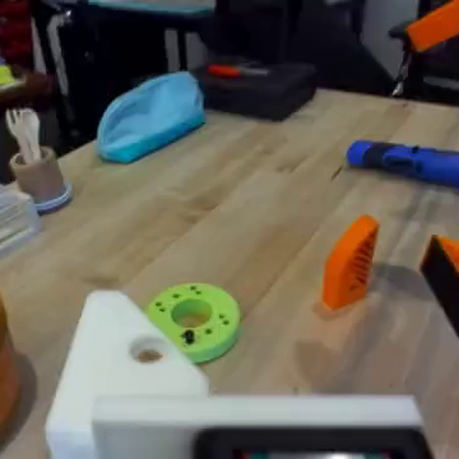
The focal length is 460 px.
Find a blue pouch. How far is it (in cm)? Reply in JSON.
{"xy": [153, 114], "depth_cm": 76.2}
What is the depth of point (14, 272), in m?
0.53
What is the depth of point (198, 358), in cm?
39.7
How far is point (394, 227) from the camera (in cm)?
55.2
